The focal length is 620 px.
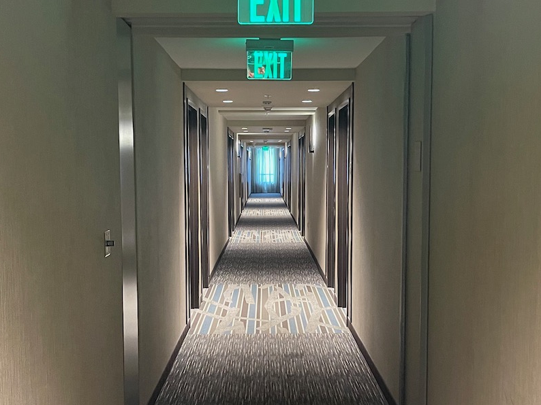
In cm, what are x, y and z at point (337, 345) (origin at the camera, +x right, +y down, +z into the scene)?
(59, 127, 545)

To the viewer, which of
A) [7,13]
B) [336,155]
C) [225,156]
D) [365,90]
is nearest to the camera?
[7,13]

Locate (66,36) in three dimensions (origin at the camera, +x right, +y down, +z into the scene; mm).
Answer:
(-768, -624, 2373)

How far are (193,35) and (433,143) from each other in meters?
1.34

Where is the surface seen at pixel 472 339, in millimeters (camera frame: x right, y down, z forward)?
(835, 570, 2538)

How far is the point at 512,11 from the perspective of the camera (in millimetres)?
2139

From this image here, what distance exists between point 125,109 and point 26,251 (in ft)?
4.81

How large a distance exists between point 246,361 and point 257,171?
27.8 meters

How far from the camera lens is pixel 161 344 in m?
4.41

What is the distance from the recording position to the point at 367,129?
512cm

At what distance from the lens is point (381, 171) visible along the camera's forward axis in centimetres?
446

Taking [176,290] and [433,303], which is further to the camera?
[176,290]

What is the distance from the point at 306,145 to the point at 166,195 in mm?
6869

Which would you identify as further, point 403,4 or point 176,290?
point 176,290

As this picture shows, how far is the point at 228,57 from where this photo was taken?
16.7 ft

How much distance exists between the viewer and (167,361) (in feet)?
15.4

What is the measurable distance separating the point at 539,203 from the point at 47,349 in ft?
5.55

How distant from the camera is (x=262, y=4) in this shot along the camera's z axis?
8.18 feet

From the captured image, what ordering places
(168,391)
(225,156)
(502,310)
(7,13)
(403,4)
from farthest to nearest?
(225,156) → (168,391) → (403,4) → (502,310) → (7,13)

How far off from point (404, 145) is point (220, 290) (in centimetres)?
460

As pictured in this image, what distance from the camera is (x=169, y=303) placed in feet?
15.8

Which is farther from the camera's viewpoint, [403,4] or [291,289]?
[291,289]

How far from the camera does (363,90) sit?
532 cm
